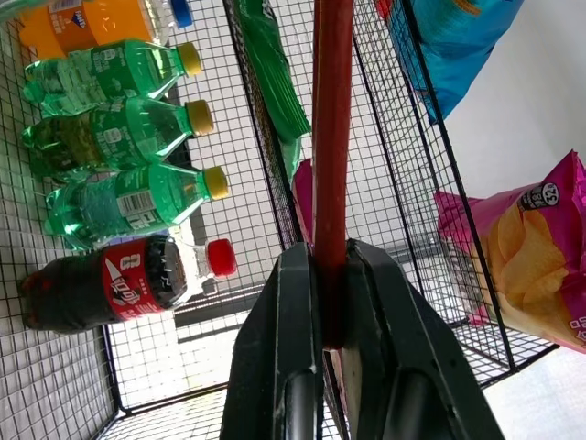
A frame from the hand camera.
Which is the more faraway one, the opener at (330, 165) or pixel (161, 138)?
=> pixel (161, 138)
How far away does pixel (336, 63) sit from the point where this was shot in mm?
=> 75
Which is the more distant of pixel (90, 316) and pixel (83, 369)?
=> pixel (83, 369)
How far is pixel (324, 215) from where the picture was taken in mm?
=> 80
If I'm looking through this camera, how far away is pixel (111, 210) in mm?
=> 306
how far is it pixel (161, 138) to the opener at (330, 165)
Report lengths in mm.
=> 279
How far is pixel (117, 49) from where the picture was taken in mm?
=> 325
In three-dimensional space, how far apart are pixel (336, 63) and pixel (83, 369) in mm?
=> 349
